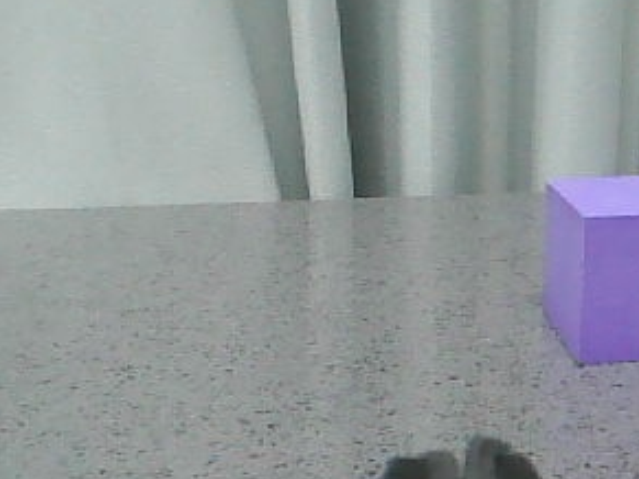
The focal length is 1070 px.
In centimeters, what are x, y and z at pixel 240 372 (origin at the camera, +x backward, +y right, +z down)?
(-41.7, -3.0, 5.1)

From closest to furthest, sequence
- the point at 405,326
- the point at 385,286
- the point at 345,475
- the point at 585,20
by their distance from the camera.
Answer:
the point at 345,475
the point at 405,326
the point at 385,286
the point at 585,20

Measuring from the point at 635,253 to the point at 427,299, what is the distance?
0.118 metres

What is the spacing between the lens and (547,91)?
0.656 metres

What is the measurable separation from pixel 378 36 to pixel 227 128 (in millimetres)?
107

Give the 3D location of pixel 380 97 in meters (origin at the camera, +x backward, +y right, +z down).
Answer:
(-0.668, 0.038, -0.087)

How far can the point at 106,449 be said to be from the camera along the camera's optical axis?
0.363m

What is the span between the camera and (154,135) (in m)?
0.656

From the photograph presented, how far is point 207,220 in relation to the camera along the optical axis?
626mm

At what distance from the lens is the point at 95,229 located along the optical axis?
615 mm

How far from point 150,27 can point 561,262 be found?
12.39 inches

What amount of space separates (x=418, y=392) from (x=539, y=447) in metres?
0.059

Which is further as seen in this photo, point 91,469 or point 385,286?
point 385,286

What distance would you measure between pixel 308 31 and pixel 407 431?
1.083 feet

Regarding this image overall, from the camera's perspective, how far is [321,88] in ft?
2.108

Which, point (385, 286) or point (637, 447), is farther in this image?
point (385, 286)

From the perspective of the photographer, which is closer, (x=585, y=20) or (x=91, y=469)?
(x=91, y=469)

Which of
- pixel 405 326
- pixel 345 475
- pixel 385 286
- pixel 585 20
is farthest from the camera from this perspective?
pixel 585 20

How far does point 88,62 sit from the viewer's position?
0.643 metres

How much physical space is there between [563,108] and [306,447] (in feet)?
1.206

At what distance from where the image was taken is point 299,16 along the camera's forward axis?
63.1cm

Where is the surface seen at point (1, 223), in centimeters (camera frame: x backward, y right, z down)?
(-63.9, -17.7, -0.9)

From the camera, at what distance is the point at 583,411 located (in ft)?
1.198
